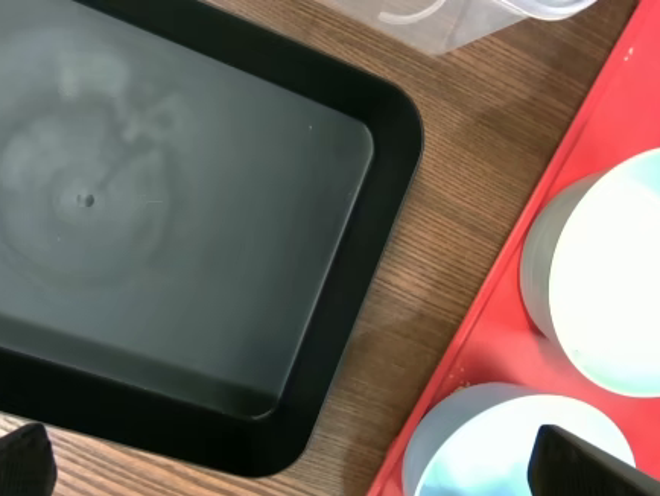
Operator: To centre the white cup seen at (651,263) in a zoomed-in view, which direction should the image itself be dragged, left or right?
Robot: left
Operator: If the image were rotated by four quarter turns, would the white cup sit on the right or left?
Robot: right
